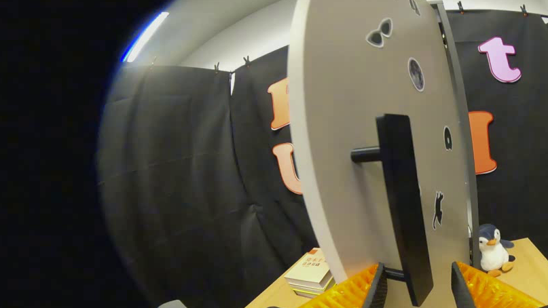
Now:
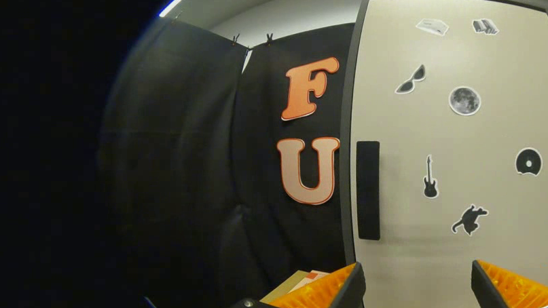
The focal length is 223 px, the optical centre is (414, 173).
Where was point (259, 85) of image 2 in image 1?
[248, 103]
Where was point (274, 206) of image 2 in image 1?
[280, 201]
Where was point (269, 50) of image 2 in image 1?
[249, 71]
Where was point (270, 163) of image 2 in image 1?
[270, 166]
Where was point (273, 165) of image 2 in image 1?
[273, 168]
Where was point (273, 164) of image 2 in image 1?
[273, 167]
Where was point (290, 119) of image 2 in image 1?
[278, 127]
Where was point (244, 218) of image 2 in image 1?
[257, 220]
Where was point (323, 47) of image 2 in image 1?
hidden
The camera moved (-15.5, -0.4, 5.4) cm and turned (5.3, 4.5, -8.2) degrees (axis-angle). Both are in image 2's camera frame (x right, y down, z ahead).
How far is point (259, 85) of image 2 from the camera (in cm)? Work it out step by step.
Match in image 1: (248, 103)
Lens distortion: too large to triangulate
Depth by eye: about 88.8 cm
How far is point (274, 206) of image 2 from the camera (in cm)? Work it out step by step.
Match in image 1: (280, 201)
Lens distortion: too large to triangulate
Depth by eye: about 93.3 cm
